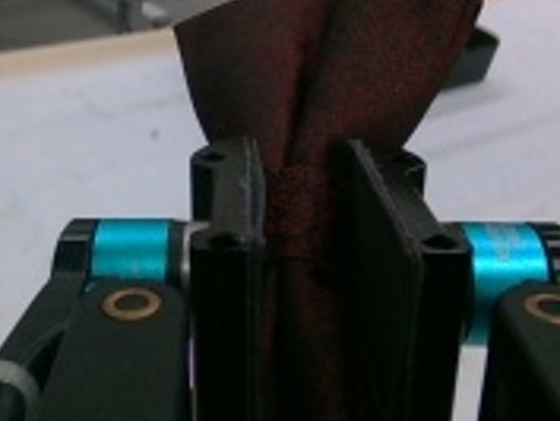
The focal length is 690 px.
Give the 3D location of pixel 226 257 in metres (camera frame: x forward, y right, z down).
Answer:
(0.074, -0.006, 0.005)

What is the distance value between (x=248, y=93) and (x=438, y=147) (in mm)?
344

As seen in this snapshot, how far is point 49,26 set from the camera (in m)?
1.894

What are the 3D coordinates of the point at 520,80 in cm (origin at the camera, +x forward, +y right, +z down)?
(52.7, 18.1, -9.9)

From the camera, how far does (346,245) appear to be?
0.096m

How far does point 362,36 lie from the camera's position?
10.0 cm

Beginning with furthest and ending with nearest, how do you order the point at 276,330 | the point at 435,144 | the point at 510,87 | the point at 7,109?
the point at 510,87
the point at 435,144
the point at 7,109
the point at 276,330

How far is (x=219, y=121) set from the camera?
10.5cm

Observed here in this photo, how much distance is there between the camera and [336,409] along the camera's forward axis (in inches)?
3.38

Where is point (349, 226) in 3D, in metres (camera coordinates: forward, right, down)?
(0.096, 0.009, 0.002)

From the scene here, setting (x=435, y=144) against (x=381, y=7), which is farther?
(x=435, y=144)

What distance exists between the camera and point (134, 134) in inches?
15.29

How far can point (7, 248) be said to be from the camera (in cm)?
30.2

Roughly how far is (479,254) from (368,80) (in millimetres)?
34

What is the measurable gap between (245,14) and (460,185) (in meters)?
0.316

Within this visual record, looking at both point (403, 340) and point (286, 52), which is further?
point (286, 52)

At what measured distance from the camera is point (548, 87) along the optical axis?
0.524m

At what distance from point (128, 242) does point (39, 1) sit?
2.152m

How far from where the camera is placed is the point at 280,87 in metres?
0.100

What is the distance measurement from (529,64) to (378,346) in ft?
1.701

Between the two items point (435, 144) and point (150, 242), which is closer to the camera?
point (150, 242)

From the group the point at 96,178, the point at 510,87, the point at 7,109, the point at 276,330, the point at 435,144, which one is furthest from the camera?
the point at 510,87
